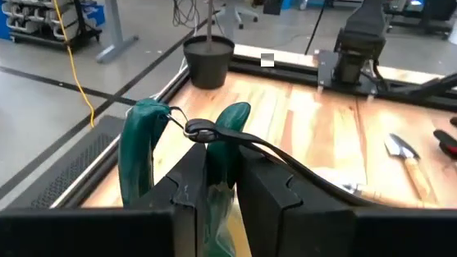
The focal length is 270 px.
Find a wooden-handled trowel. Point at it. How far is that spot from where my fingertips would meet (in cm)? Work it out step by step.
Where the fingertips would meet: pixel (222, 158), depth ≈ 11.0 cm
Wooden-handled trowel: pixel (400, 149), depth ≈ 46.7 cm
Ahead = object depth - fingertip depth = 46.7 - 11.0 = 35.7 cm
Right of the fingertips ≈ 35.1 cm
Down from the fingertips ≈ 4.9 cm
Distance = sqrt(ahead^2 + right^2 + down^2) = sqrt(35.7^2 + 35.1^2 + 4.9^2) = 50.3 cm
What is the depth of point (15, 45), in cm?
294.0
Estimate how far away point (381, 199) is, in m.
0.389
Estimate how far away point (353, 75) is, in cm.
60.1
